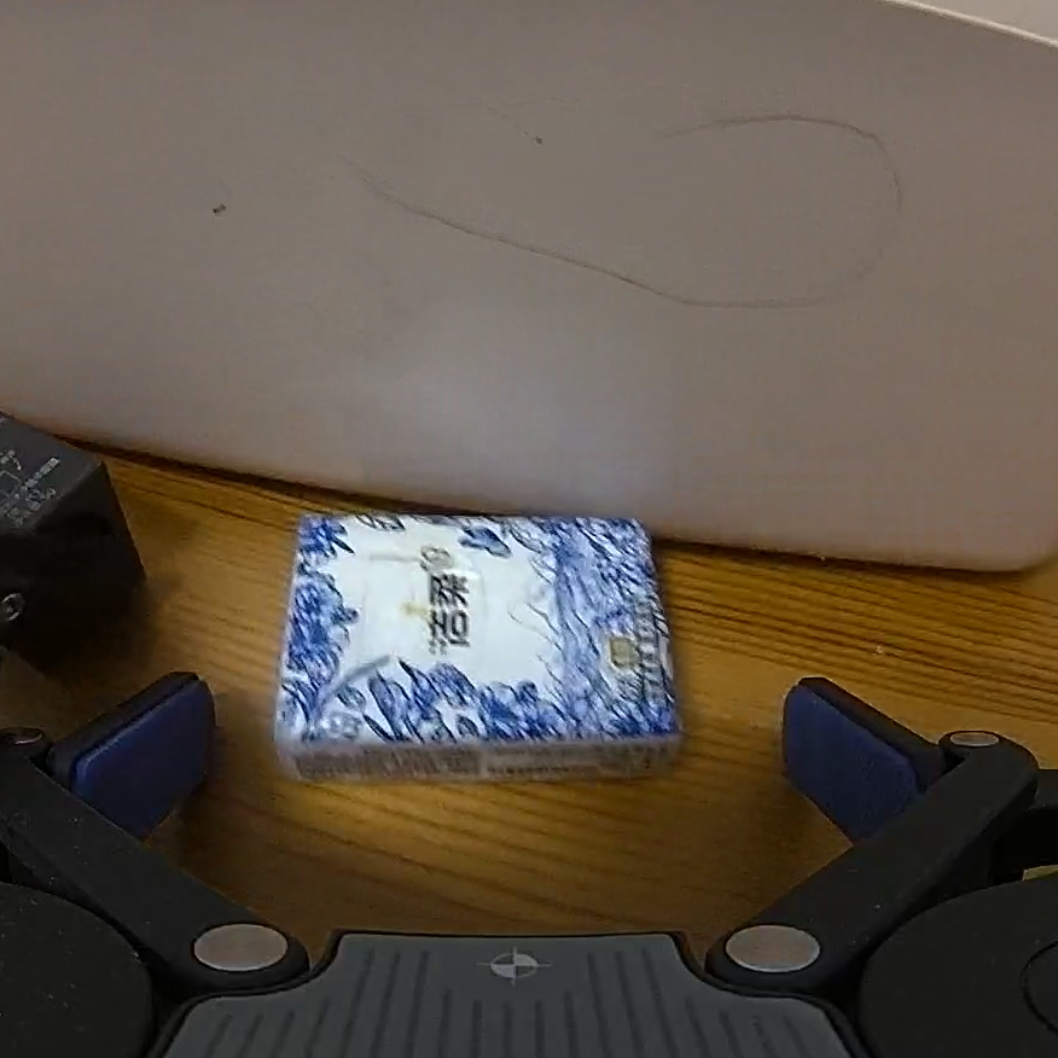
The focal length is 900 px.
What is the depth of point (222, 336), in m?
0.15
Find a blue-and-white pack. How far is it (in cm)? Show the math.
Location: (477, 651)
Edges: (283, 647), (670, 647)
Apparent span = 670 - 283 = 387 px
Physical span ≈ 6.0 cm
Distance = focal length * physical span / apparent span = 900 * 6.0 / 387 = 14.0 cm
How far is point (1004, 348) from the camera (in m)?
0.13
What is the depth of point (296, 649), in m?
0.13
